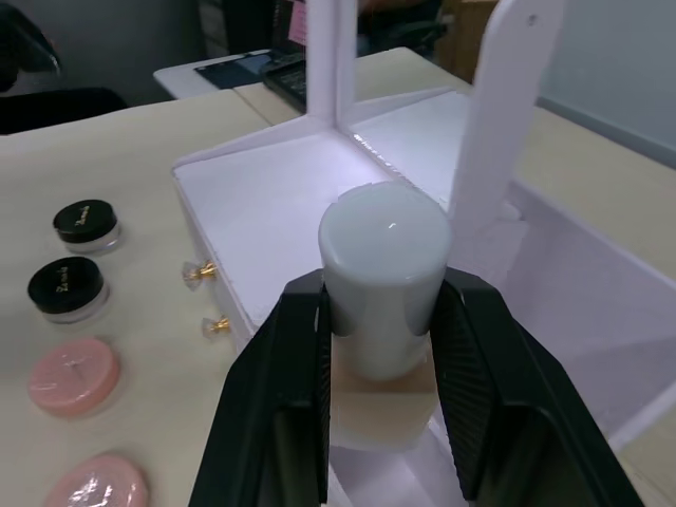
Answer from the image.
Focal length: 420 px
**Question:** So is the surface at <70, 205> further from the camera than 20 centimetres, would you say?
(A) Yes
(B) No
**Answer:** A

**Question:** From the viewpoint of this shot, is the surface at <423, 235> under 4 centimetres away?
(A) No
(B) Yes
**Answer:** A

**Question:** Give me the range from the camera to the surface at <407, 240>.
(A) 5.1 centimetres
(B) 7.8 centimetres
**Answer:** B

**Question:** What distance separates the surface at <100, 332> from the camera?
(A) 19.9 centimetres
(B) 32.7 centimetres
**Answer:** B

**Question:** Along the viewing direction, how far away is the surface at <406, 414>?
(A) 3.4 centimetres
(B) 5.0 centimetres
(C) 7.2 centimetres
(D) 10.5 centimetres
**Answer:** D

